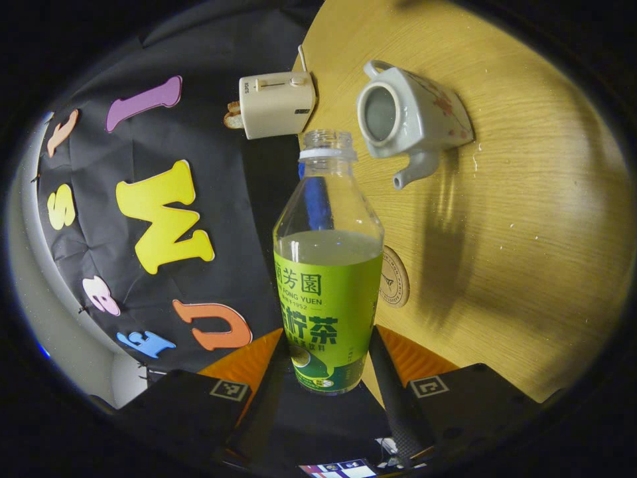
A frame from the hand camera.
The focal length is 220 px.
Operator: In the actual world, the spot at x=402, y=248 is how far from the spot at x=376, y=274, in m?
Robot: 0.158 m
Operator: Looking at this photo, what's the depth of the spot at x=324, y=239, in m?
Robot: 0.093 m
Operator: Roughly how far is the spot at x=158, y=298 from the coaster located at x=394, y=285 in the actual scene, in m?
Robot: 0.819 m
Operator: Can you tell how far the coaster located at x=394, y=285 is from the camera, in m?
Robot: 0.269 m
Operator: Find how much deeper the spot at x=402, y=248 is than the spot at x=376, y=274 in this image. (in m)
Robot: 0.140 m
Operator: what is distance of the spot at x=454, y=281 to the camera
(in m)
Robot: 0.166 m
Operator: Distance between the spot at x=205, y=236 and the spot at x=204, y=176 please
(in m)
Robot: 0.209 m
